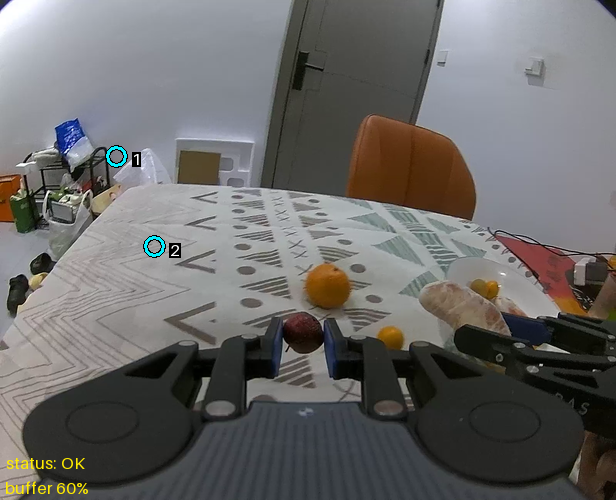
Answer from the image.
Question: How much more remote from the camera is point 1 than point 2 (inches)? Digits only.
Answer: 43.4

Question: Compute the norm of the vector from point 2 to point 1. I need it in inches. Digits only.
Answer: 62.7

